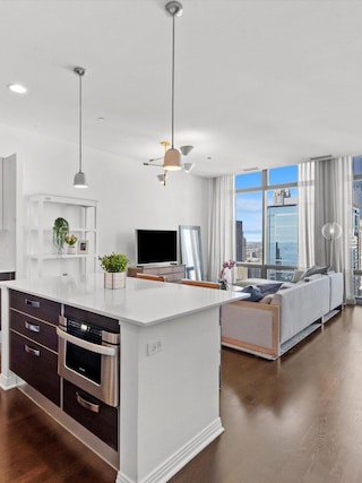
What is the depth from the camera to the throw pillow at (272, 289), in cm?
417.6
